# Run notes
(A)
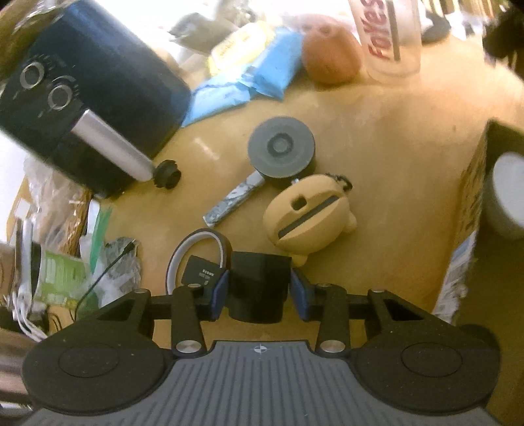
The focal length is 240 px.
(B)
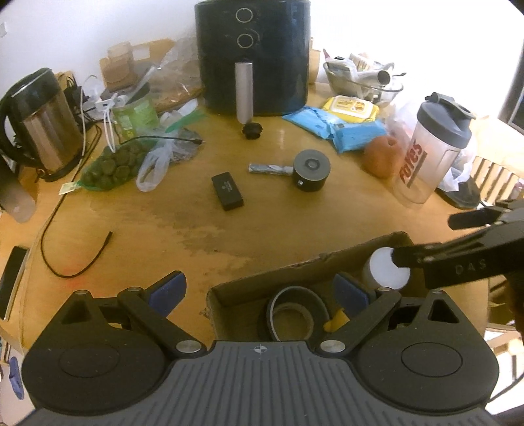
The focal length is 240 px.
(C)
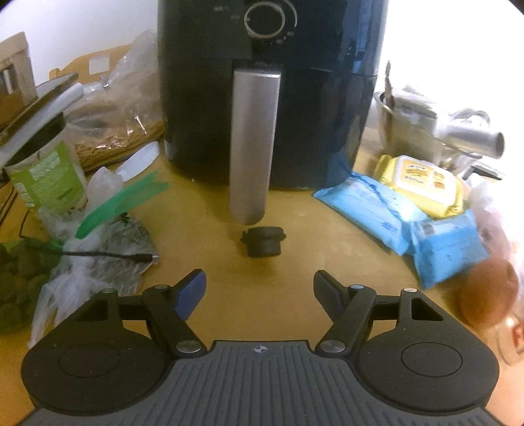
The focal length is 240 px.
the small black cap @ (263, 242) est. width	3.4 centimetres
